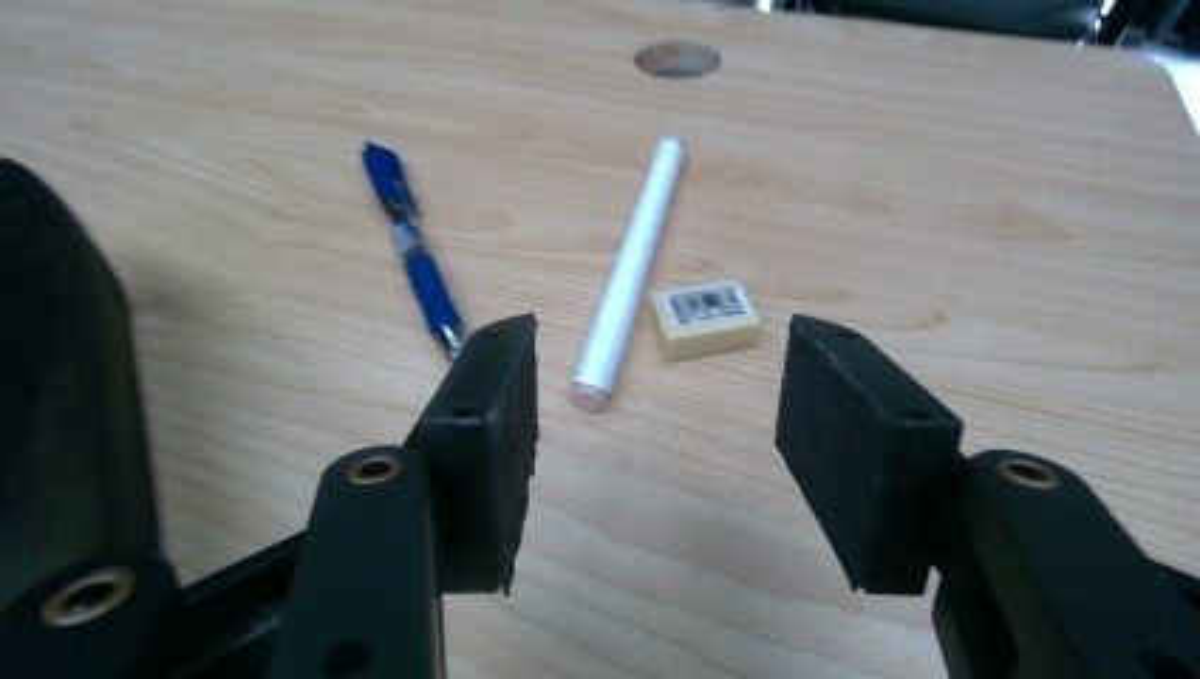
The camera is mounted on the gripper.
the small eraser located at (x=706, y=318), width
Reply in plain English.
About 22 millimetres.
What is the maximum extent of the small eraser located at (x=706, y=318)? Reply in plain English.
It's 33 millimetres long.
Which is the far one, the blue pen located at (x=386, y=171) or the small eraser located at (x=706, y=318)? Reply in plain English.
The blue pen lies farther out.
